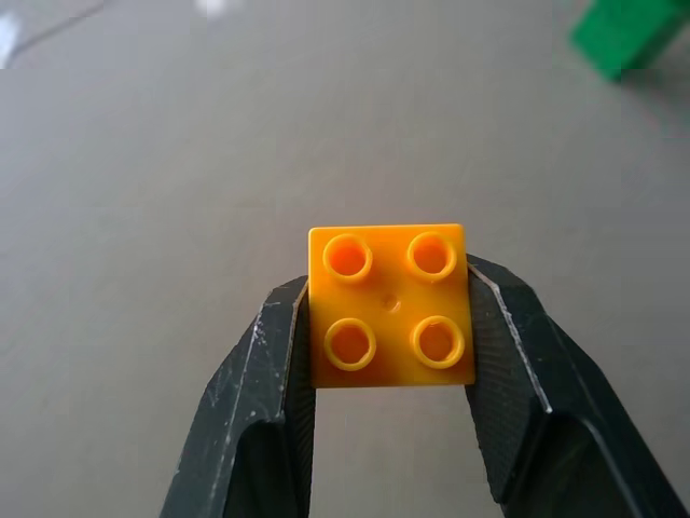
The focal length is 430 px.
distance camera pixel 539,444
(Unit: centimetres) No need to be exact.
About 6 centimetres

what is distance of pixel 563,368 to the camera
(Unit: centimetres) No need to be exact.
About 6 centimetres

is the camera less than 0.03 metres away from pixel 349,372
No

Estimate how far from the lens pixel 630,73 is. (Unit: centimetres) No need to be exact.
About 19 centimetres

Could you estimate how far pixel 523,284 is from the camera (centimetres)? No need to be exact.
About 8 centimetres

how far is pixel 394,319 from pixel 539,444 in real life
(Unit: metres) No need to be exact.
About 0.03 metres

